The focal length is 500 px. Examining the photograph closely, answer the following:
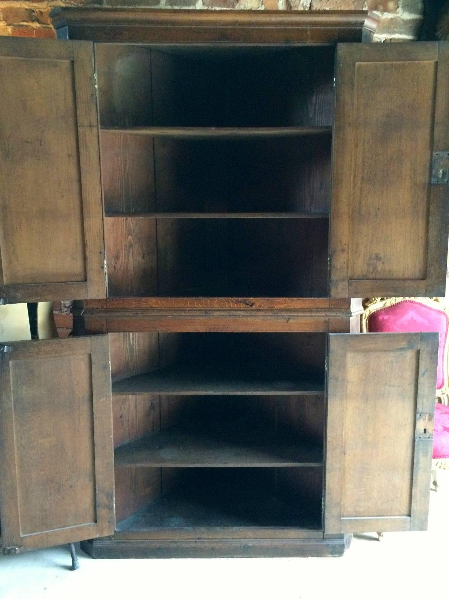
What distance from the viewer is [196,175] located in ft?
6.93

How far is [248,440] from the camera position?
2.01m

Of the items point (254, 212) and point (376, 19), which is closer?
point (376, 19)

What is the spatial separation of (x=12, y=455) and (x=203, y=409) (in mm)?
874

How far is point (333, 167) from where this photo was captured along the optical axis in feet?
5.20

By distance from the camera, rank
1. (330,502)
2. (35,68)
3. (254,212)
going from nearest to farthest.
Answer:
(35,68) < (330,502) < (254,212)

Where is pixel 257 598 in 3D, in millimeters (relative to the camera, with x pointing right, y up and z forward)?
(109, -990, 1659)

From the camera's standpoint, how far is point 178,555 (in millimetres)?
1866

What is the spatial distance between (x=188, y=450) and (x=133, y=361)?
0.41 metres

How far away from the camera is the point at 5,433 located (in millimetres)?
1624

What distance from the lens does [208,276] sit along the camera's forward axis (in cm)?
222

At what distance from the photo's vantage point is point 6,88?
1.48 meters

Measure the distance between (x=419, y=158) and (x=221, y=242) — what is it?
2.99ft

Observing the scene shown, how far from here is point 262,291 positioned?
2.09 metres

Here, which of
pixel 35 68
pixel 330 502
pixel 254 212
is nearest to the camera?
pixel 35 68

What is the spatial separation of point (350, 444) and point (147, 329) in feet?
2.66

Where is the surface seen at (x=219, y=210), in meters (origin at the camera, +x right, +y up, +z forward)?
(-0.02, 0.38, 2.15)

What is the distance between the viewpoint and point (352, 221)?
1.61m

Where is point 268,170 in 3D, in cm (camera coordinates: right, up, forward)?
(18, 53, 205)

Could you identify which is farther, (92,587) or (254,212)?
(254,212)

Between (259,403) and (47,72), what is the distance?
1489 millimetres

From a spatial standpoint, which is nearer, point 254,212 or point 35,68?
point 35,68

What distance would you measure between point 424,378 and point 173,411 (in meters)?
1.05
